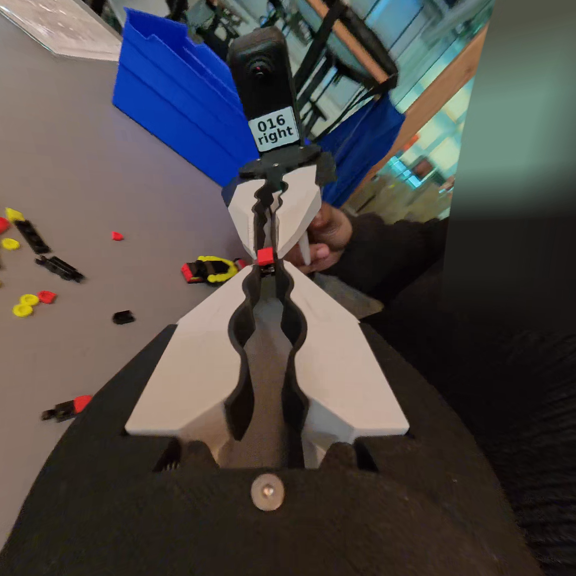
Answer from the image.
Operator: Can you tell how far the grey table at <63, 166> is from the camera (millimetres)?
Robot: 252 millimetres
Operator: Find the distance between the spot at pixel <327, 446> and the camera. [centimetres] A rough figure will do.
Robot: 7 centimetres
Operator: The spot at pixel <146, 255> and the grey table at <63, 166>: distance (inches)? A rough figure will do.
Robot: 4 inches
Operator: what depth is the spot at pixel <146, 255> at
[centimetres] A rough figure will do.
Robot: 25 centimetres
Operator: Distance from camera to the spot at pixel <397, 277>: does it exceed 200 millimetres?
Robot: Yes
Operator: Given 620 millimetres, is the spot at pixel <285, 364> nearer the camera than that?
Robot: Yes
